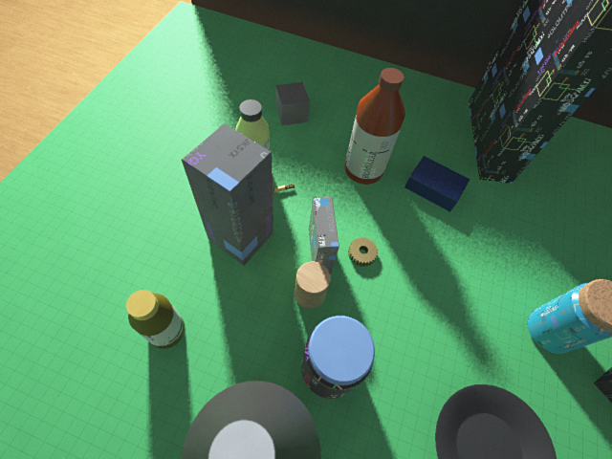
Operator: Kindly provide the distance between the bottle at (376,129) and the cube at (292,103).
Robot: About 190 millimeters.
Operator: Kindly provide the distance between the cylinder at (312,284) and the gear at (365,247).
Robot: About 128 millimeters.
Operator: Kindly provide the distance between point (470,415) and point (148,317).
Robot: About 402 millimeters.
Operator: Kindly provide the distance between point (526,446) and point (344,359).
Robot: About 266 millimeters.
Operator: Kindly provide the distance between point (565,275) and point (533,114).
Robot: About 248 millimeters.
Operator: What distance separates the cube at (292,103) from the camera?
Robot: About 661 millimeters.
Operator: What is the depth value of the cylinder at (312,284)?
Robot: About 485 millimeters.
